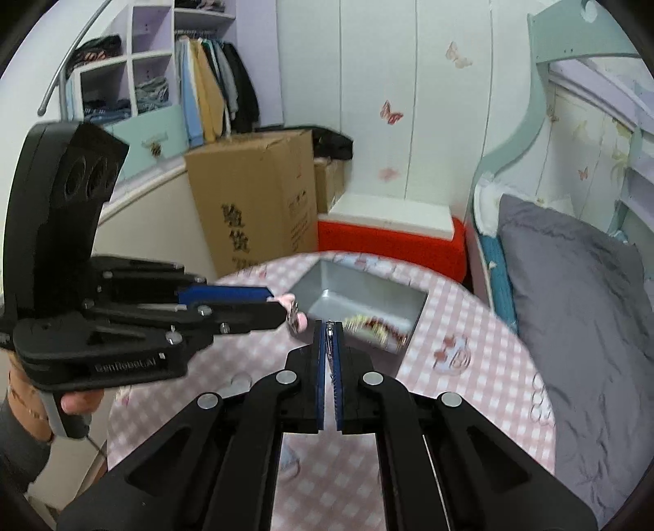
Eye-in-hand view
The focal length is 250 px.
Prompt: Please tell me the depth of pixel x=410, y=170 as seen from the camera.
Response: The depth is 126.7 centimetres.

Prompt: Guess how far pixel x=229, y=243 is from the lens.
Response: Roughly 104.1 centimetres.

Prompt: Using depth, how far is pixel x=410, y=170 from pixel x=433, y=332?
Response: Approximately 118.9 centimetres.

